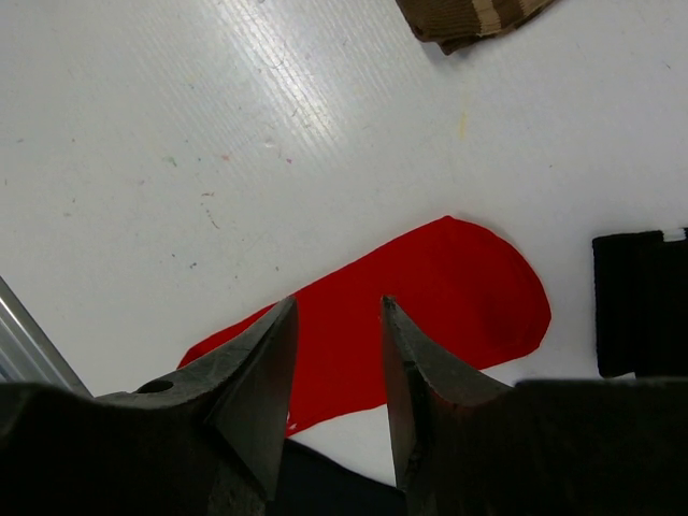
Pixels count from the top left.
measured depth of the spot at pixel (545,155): 197 mm
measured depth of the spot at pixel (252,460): 87 mm
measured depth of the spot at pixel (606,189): 194 mm
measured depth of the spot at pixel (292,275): 261 mm
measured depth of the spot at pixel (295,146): 234 mm
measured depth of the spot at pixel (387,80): 208 mm
